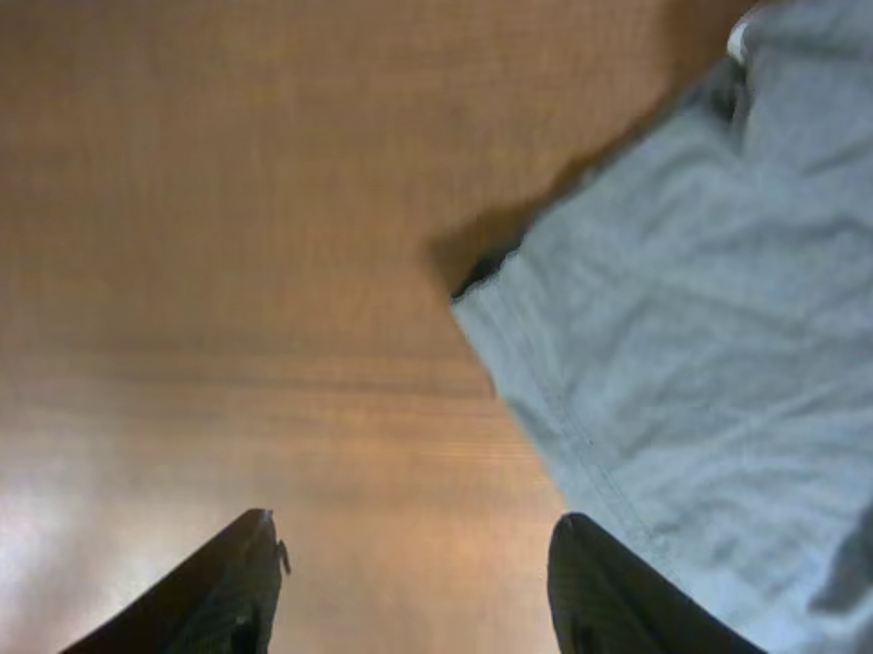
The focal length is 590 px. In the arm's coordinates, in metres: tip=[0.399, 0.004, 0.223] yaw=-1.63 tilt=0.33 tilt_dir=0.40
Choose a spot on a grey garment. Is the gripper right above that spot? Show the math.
Grey garment: pixel (732, 324)
Spot straight below the gripper: (477, 341)
Error right in the picture ≈ 0.126 m
Error up in the picture ≈ 0.008 m
Picture right, in the arm's axes = (cos(yaw), sin(yaw)) = (cos(-1.63), sin(-1.63)) = (-0.059, -0.998)
Picture up, in the arm's axes = (-sin(yaw), cos(yaw)) = (0.998, -0.059)
Move = error right · picture right + error up · picture up = 0.126 · (-0.059, -0.998) + 0.008 · (0.998, -0.059) = (0.001, -0.126) m
Goal = tip + move = (0.399, 0.004) + (0.001, -0.126) = (0.400, -0.122) m
Distance to move = √(0.001² + (-0.126)²) = 0.126 m
Lined up (within 0.02 m)? 0.126 ≥ 0.02, so no
